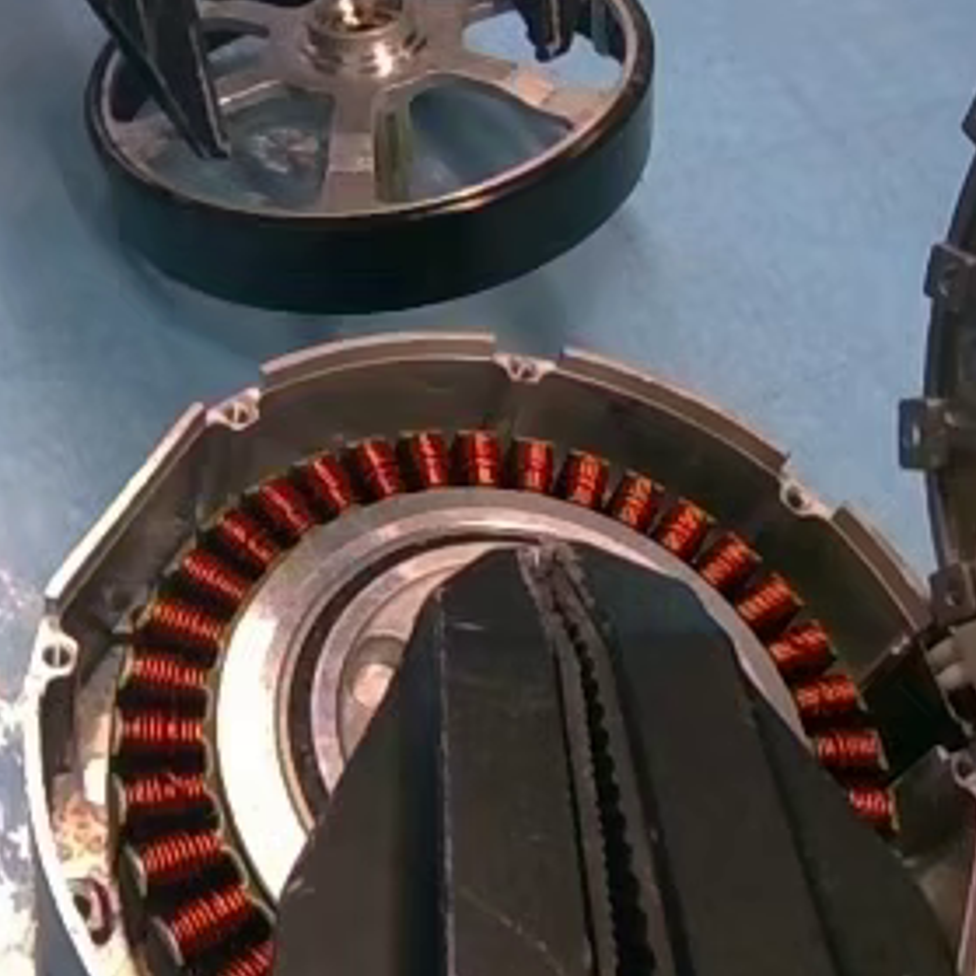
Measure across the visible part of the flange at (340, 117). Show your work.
Real size ~ 8.5 cm
Edge pixels: (89, 117), (648, 117)
Size in pixels = 648 - 89 = 559 px
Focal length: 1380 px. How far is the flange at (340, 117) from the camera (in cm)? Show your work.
Distance from the camera = focal length * real size / size in pixels = 1380 * 8.5 / 559 = 21.0 cm
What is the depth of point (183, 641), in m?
0.14
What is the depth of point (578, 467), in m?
0.16
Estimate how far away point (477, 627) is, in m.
0.08
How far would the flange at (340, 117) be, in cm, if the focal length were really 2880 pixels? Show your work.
Distance from the camera = focal length * real size / size in pixels = 2880 * 8.5 / 559 = 43.8 cm
